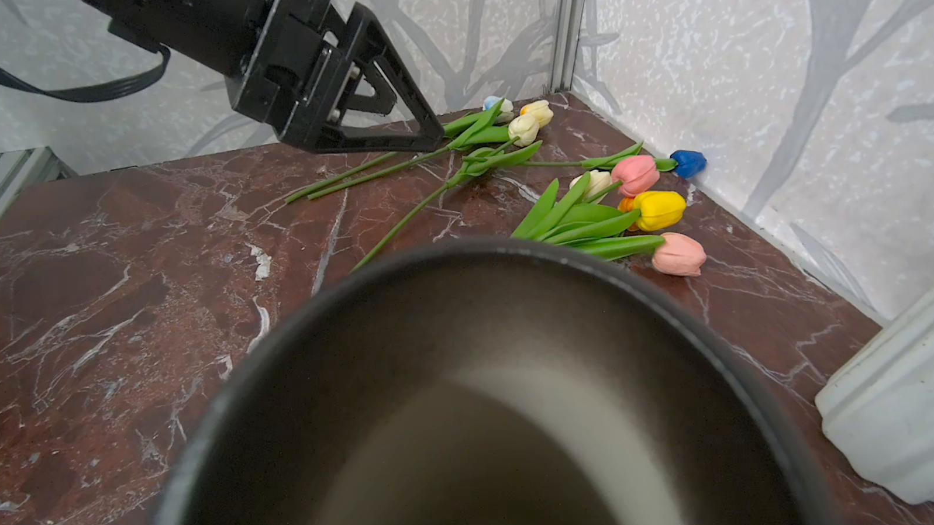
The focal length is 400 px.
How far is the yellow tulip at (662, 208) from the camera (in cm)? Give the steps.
Actual size ≈ 4.1 cm
Edges: (641, 213), (685, 203)
Size in pixels = √((685 - 641)² + (213 - 203)²) = 45 px
Distance from the camera = focal length · actual size / size in pixels = 400 · 4.1 / 45 = 36.4 cm
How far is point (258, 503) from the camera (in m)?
0.077
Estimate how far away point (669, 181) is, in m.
0.477
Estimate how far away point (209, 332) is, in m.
0.309
